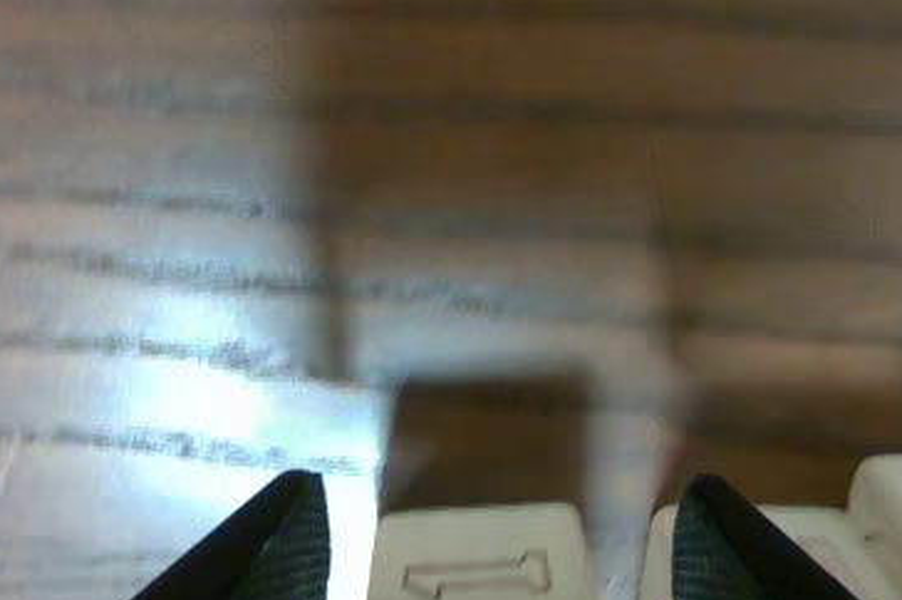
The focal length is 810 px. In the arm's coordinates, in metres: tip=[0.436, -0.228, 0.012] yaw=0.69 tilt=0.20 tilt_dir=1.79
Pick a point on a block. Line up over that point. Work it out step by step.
Block: pixel (479, 588)
Spot straight below the gripper: (474, 432)
Gap right in the picture ≈ 0.000 m
Gap up in the picture ≈ -0.010 m
Picture right, in the arm's axes = (cos(yaw), sin(yaw)) = (cos(0.69), sin(0.69)) = (0.771, 0.637)
Picture up, in the arm's axes = (-sin(yaw), cos(yaw)) = (-0.637, 0.771)
Move = gap right × picture right + gap up × picture up = 0.000 × (0.771, 0.637) + (-0.010) × (-0.637, 0.771) = (0.006, -0.008) m
Target = tip + move = (0.436, -0.228) + (0.006, -0.008) = (0.442, -0.236) m
Length of the move = √(0.006² + (-0.008)²) = 0.010 m
Lined up already (within 0.02 m)? 0.010 < 0.02, so yes
